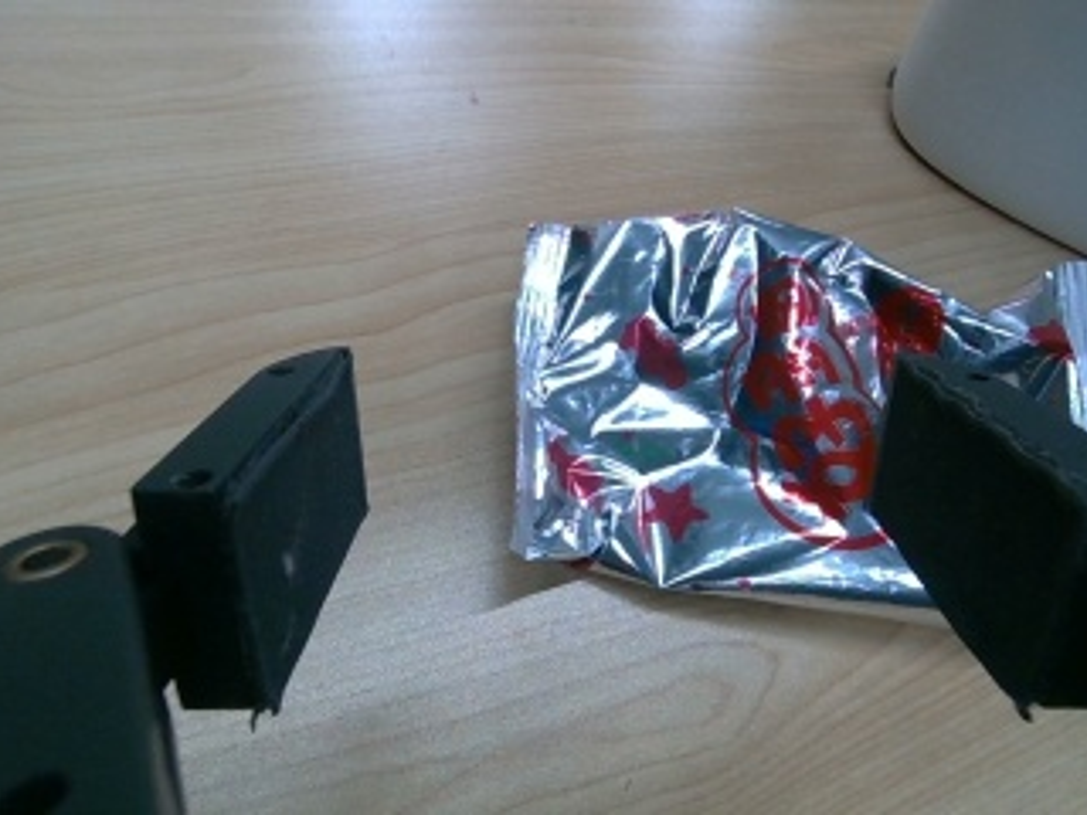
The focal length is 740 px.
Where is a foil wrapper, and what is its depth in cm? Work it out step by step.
Location: (715, 327)
Endpoints: (790, 600), (833, 239)
Size in pixels = sqrt((833 - 790)**2 + (600 - 239)**2) = 364 px
Real size ~ 9.1 cm
Depth = focal length * real size / size in pixels = 740 * 9.1 / 364 = 18.5 cm
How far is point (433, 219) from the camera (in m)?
0.23
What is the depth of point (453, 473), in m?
0.18
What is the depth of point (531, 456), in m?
0.17
